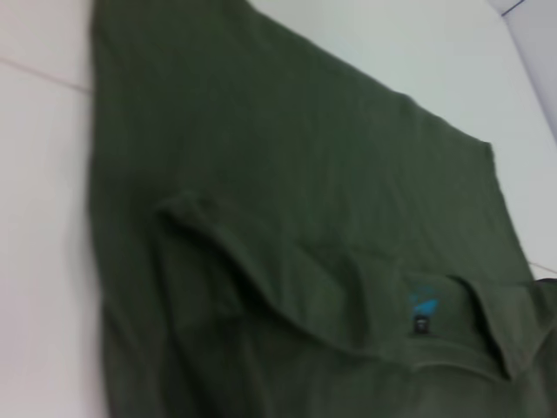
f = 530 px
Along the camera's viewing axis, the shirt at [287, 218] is 37.0 centimeters out.
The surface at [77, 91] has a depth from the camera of 30.4 centimeters.
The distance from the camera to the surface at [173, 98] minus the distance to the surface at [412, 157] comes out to -18.2 centimeters.
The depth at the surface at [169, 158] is 32.3 centimeters.
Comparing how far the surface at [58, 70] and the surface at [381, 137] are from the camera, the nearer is the surface at [58, 70].
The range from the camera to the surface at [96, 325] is 25.3 centimeters.
